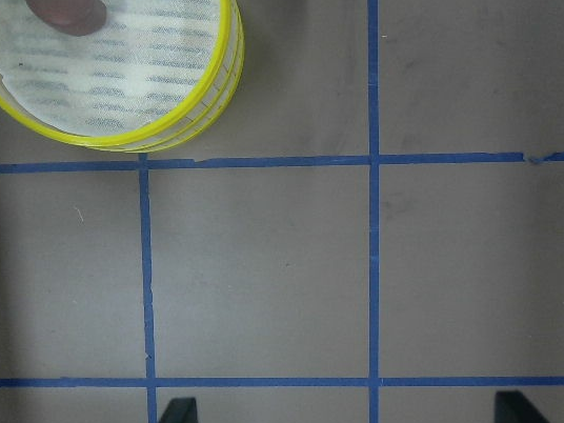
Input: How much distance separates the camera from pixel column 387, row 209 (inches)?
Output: 19.9in.
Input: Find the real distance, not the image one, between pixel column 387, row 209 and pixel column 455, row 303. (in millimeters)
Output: 123mm.
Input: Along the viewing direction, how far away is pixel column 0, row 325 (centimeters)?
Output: 55.3cm.
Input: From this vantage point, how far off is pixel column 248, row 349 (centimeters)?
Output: 52.8cm.
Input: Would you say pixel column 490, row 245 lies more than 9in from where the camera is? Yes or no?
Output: Yes.
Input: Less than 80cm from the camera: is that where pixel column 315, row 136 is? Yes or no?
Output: Yes.
